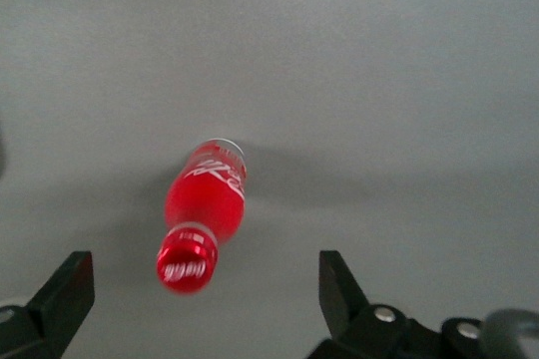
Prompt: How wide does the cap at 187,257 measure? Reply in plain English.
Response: The cap at 187,257: about 2.4 centimetres.

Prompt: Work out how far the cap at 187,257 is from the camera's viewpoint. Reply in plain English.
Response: 16.1 centimetres, roughly.

